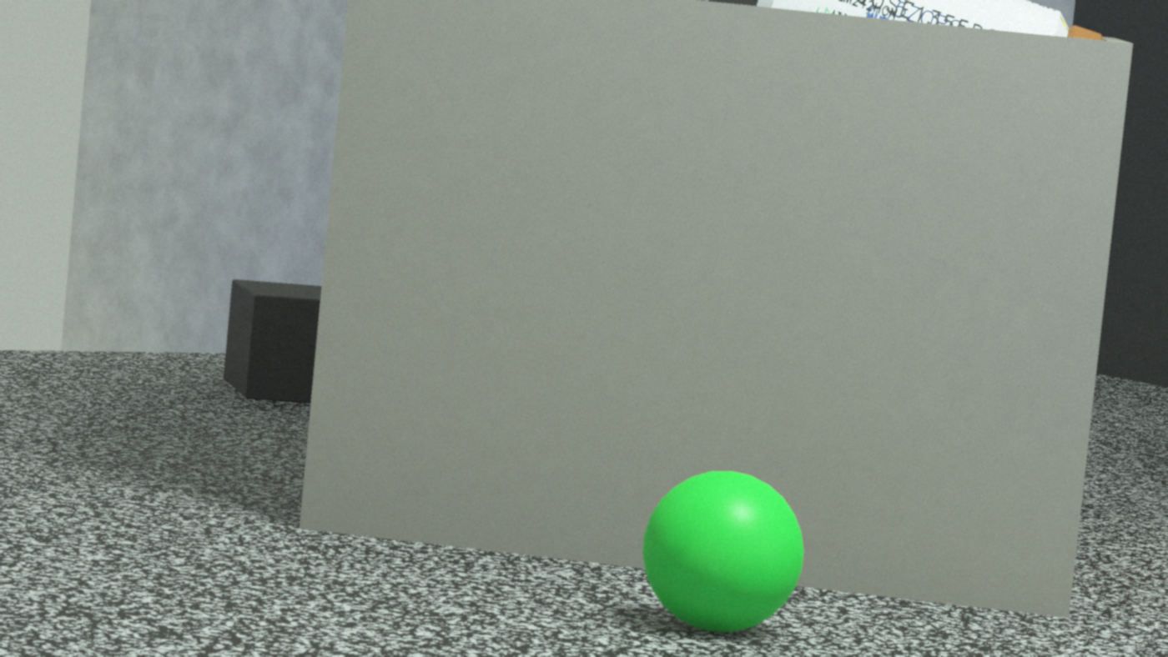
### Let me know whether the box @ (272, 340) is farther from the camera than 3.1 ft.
yes

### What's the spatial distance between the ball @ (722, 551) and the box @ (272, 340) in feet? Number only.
2.0

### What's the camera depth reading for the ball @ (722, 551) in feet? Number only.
4.3

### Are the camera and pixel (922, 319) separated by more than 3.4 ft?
yes

